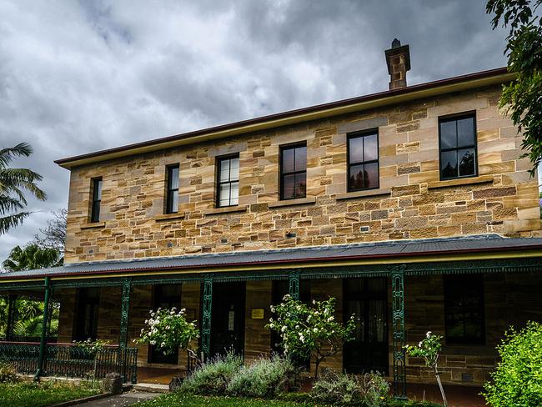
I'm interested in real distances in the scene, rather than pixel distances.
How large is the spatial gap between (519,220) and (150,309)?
9.49m

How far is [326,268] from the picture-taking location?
9.91 metres

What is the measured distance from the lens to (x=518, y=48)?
25.3ft

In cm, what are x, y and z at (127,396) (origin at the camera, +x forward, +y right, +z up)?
(1033, -286, -384)

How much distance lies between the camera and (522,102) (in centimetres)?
782

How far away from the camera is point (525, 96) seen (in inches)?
305

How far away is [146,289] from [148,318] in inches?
32.5

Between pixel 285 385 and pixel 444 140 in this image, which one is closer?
pixel 285 385

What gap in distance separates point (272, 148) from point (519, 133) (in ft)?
19.0

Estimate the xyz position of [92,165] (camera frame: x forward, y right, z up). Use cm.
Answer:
(1634, -562, 119)

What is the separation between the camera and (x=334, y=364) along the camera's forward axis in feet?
38.0

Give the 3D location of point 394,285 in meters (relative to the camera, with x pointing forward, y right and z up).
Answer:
(9.23, 2.20, -1.46)

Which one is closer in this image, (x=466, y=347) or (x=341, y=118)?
(x=466, y=347)

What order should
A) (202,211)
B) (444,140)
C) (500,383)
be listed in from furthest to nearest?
1. (202,211)
2. (444,140)
3. (500,383)

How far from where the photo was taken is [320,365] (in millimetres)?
11711

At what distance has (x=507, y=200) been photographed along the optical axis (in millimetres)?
10484

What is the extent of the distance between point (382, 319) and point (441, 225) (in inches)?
96.2

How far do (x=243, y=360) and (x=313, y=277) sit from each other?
362 cm

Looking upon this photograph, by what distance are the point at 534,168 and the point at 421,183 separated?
3230mm

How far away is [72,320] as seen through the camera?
50.8 ft

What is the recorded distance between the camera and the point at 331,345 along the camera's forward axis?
425 inches

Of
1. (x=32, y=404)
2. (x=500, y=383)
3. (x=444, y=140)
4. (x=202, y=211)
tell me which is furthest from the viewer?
(x=202, y=211)

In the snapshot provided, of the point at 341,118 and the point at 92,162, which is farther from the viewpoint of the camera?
the point at 92,162
